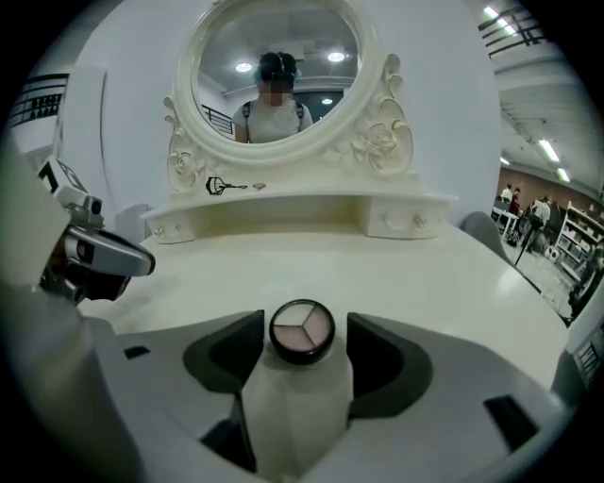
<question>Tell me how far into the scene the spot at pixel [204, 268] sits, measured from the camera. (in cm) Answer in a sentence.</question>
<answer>The distance from the camera to the spot at pixel [204, 268] is 20.1cm.</answer>
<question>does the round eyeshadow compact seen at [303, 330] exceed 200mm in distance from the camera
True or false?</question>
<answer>False.</answer>
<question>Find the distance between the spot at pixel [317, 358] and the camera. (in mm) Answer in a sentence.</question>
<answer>The camera is separated from the spot at pixel [317, 358] by 72mm.</answer>
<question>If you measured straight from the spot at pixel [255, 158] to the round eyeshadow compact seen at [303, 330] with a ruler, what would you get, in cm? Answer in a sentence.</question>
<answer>Between the spot at pixel [255, 158] and the round eyeshadow compact seen at [303, 330], the distance is 33.8cm.</answer>
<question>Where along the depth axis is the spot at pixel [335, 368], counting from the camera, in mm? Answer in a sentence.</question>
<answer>The distance from the camera to the spot at pixel [335, 368] is 90mm.</answer>
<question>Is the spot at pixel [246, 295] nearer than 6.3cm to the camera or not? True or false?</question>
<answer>False.</answer>
